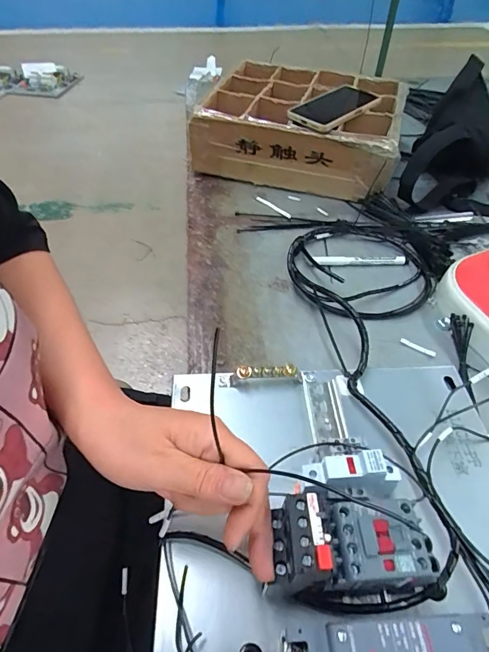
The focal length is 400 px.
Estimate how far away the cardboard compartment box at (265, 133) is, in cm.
73.9
